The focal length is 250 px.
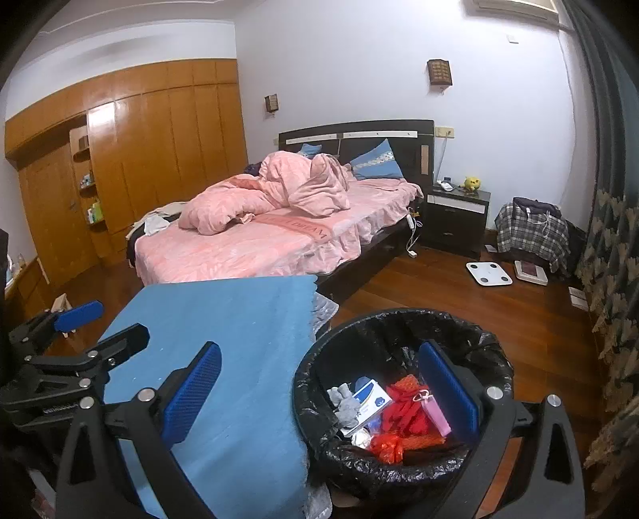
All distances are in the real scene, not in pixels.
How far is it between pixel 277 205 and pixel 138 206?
2.31 metres

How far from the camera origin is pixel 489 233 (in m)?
1.64

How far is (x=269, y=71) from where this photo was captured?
2402mm

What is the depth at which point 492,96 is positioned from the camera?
1.17 meters

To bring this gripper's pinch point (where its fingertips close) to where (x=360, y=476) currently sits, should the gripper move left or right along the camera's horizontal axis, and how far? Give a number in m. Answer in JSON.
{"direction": "right", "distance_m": 0.044}

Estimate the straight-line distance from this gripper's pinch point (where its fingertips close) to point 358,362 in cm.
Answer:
34.5

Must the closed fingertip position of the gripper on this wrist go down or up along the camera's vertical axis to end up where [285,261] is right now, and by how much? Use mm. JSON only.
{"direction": "up", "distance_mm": 80}

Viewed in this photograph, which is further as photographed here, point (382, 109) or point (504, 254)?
point (382, 109)

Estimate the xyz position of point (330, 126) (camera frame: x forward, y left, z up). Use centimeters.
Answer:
(227.2, -11.2, 154.6)

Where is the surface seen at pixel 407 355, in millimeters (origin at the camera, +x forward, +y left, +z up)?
(468, -182, -172)

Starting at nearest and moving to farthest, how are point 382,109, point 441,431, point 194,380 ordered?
point 194,380 → point 441,431 → point 382,109

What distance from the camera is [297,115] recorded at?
2.51 meters

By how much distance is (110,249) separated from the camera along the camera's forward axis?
2.25 metres

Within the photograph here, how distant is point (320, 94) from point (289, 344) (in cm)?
271.6

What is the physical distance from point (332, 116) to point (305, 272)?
2.04 meters

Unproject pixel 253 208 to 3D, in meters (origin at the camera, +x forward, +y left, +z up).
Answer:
(1.314, 0.376, 0.361)

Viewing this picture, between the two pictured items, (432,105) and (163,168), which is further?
(163,168)

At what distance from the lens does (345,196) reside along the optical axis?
1329 mm

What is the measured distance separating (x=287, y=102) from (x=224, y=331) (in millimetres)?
3013

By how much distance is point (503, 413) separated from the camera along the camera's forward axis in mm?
54

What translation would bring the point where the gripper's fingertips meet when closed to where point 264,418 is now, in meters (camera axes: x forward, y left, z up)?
(0.176, 0.081, -0.177)

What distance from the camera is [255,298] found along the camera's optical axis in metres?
0.58

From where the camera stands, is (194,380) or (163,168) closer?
(194,380)

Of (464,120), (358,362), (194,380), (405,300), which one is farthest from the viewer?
(464,120)

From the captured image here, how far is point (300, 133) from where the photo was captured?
255.2 centimetres

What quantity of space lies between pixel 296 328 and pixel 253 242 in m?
0.65

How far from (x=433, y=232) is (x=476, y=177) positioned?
0.63m
